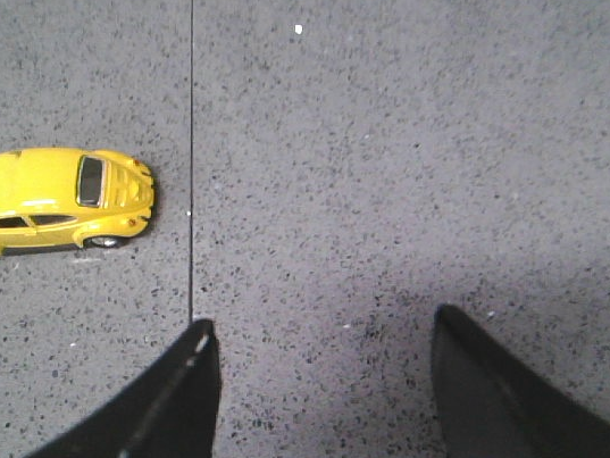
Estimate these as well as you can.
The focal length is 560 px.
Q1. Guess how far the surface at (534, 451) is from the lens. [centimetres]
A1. 6.7

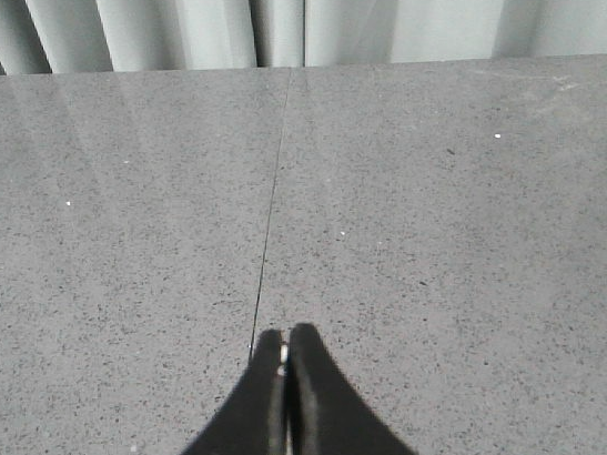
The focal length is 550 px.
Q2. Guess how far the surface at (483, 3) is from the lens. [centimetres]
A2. 63.6

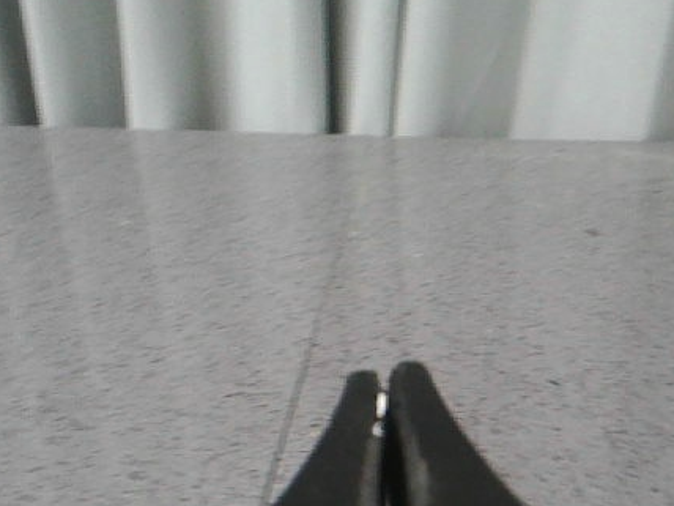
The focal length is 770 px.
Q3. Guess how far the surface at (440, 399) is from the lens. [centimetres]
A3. 10.0

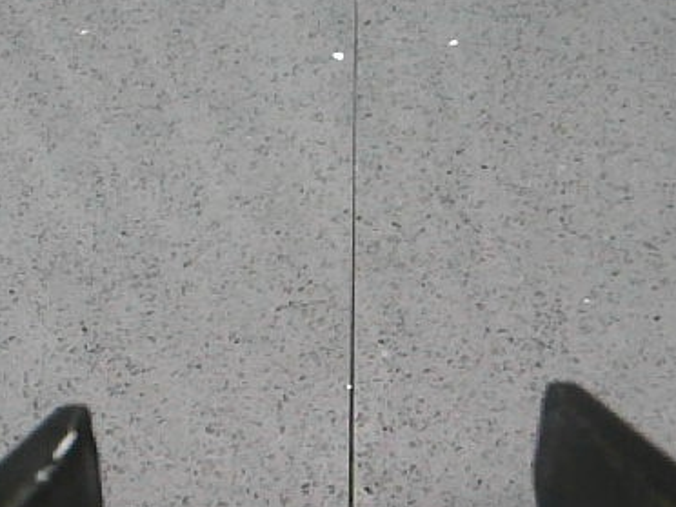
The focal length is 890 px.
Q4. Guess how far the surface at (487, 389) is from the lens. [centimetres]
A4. 35.3

